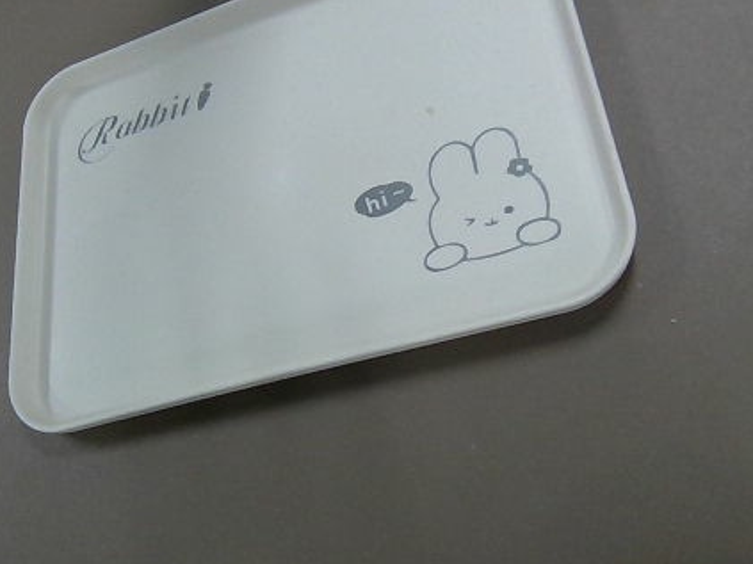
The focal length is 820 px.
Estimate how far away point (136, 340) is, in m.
0.406
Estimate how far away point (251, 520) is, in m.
0.351
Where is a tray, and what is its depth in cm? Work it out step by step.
Pixel: (355, 162)
Endpoints: (16, 253), (596, 87)
Size in pixels = sqrt((596 - 16)^2 + (253 - 87)^2) = 603 px
Actual size ≈ 30.8 cm
Distance = focal length * actual size / size in pixels = 820 * 30.8 / 603 = 41.9 cm
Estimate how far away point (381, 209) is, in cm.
37.9
